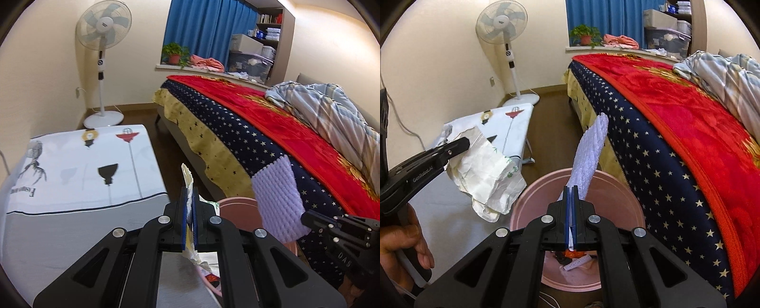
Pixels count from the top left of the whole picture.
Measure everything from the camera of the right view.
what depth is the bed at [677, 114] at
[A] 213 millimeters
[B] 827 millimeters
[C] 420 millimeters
[A]
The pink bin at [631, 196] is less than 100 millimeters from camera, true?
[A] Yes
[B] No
[B]
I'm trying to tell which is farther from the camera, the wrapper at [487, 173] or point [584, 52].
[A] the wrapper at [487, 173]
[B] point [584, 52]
[B]
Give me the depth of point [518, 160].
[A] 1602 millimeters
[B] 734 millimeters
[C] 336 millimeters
[C]
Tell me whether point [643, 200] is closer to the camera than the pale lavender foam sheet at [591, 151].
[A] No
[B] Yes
[A]
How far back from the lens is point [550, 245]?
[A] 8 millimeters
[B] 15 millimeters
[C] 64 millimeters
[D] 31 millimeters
[C]
